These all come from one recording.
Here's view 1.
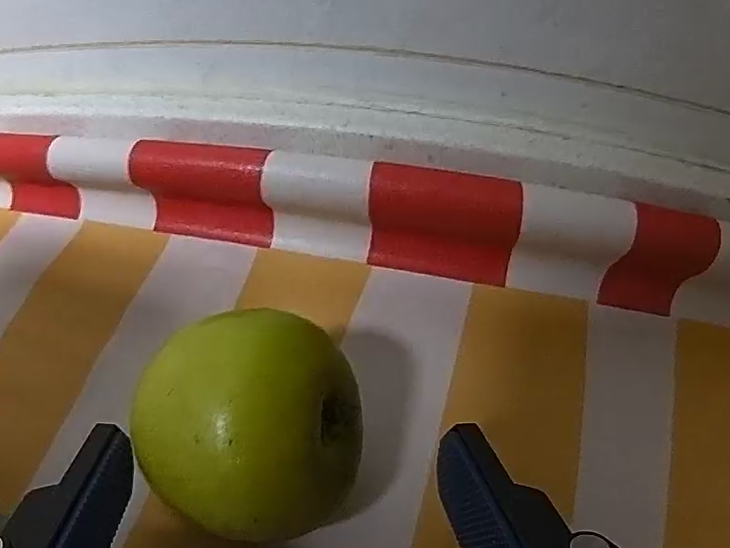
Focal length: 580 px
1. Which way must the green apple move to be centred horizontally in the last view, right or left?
Right
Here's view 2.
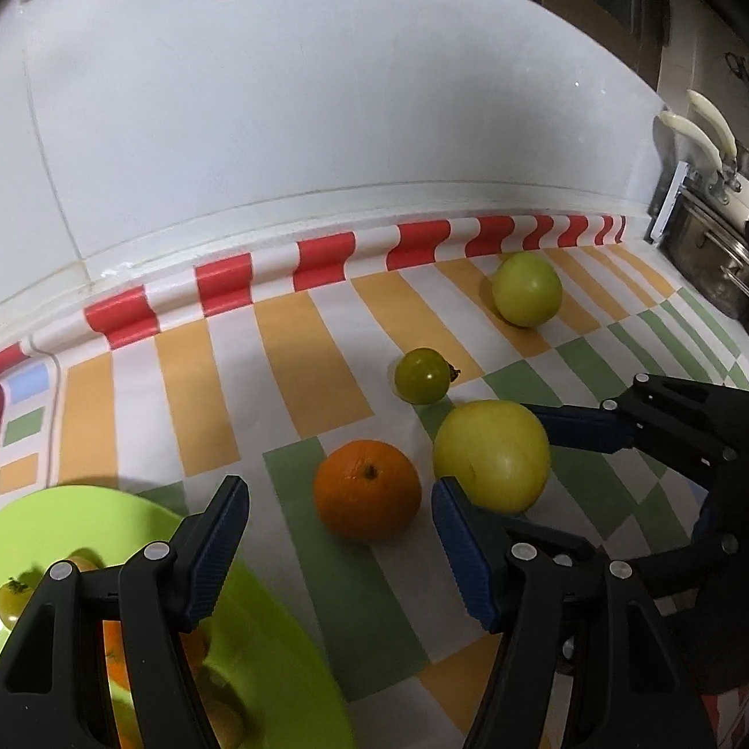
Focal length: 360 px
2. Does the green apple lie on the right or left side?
Right
